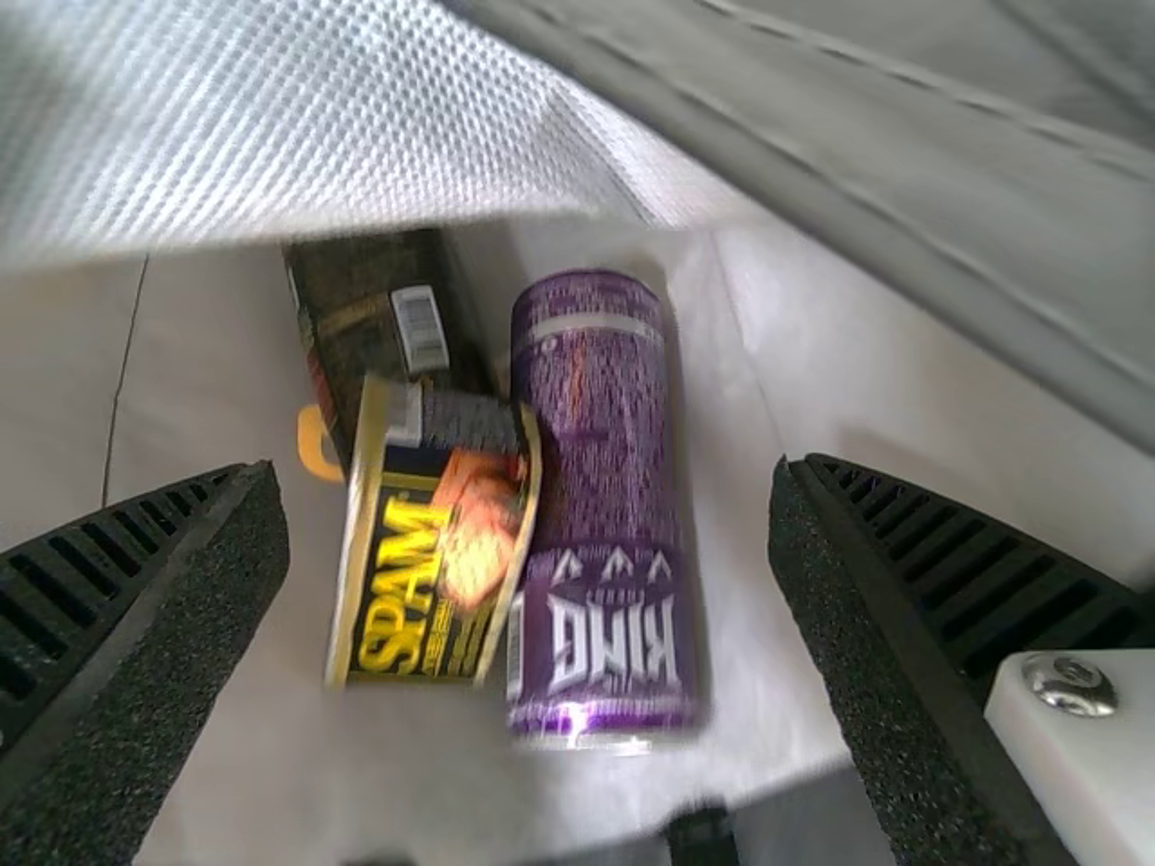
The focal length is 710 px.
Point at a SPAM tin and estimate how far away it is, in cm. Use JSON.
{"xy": [434, 542], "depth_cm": 20.4}
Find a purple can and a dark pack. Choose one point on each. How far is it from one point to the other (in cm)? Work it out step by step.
Purple can: at (600, 433), depth: about 23.5 cm
Dark pack: at (383, 316), depth: about 25.4 cm
Difference across the image: about 8.8 cm
Depth difference = 25.4 - 23.5 = 1.9 cm
Total distance = sqrt(difference across the image^2 + depth difference^2) = sqrt(8.8^2 + 1.9^2) = 9.0 cm
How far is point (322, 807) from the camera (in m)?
0.19
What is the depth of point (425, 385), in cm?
24.4
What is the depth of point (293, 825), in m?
0.18
